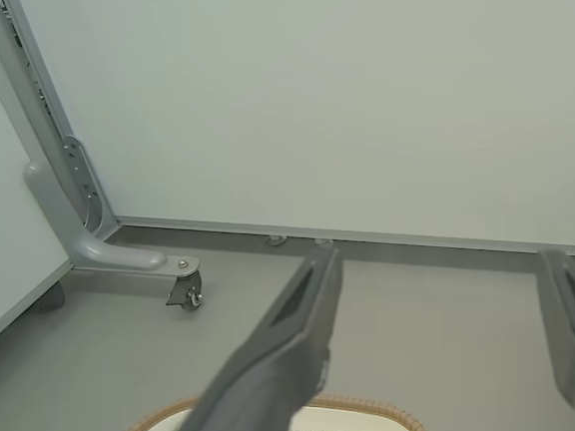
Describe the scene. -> Two dark grey gripper fingers reach into view above a plain grey floor. Large white panels stand behind and to the left, with a grey metal foot on wheels at the left. At the bottom edge, part of a cream, rounded object with a tan rim is visible.
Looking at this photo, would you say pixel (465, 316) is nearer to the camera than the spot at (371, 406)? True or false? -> false
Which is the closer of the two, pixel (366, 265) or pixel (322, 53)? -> pixel (322, 53)
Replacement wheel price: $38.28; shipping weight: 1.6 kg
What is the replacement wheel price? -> $38.28
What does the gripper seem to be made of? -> The gripper fingers look like they are made of dark grey plastic.
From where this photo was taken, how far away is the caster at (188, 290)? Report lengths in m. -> 0.838 m
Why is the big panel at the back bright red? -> The big panel at the back isn't red; it is white.
